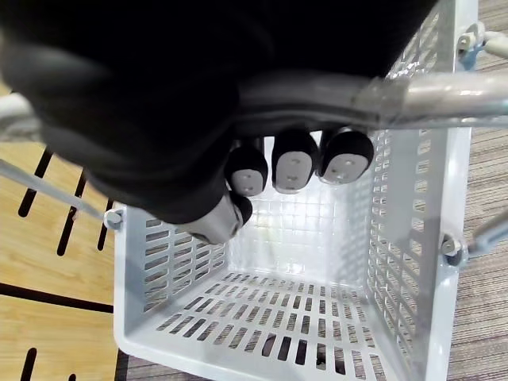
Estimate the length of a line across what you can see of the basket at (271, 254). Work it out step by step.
Real size ≈ 27.8 cm
Edge pixels: (115, 254), (440, 254)
Size in the image = 440 - 115 = 325 px
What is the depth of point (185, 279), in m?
0.316
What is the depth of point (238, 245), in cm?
40.0
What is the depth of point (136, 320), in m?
0.247
